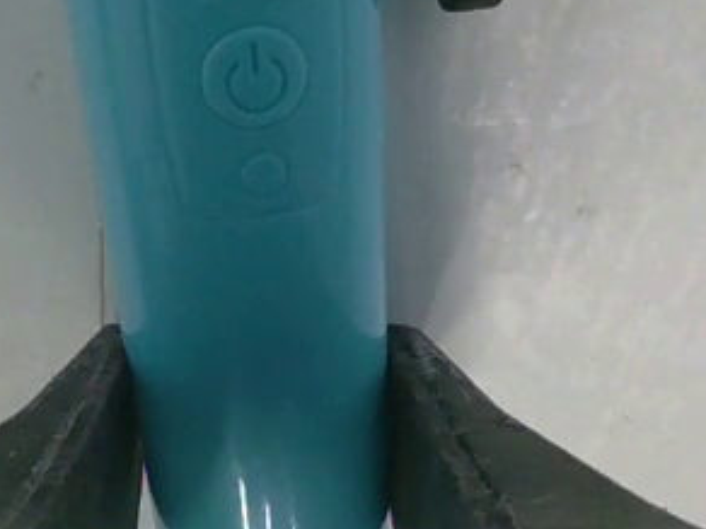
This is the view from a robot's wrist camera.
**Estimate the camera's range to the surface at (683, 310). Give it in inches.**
6.1 in.

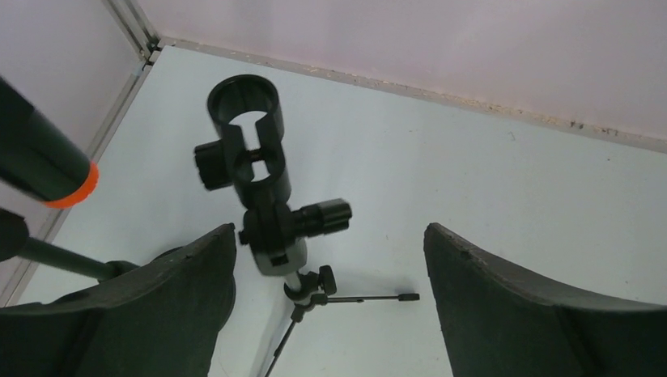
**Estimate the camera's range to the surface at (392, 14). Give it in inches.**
16.1 in.

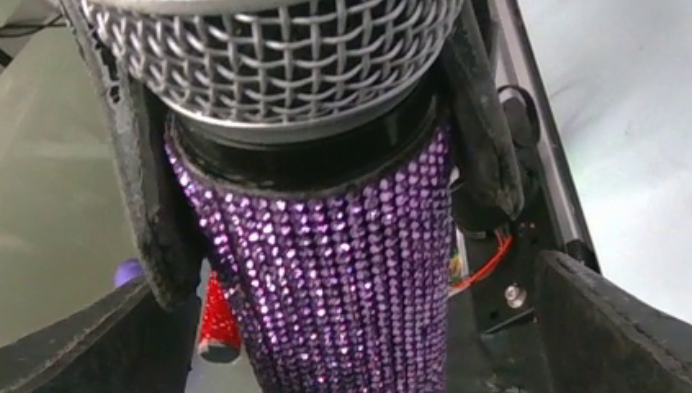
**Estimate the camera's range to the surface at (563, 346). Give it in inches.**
5.0 in.

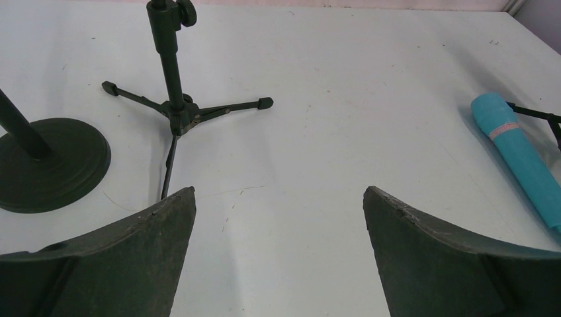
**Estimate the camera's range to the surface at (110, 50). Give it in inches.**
16.1 in.

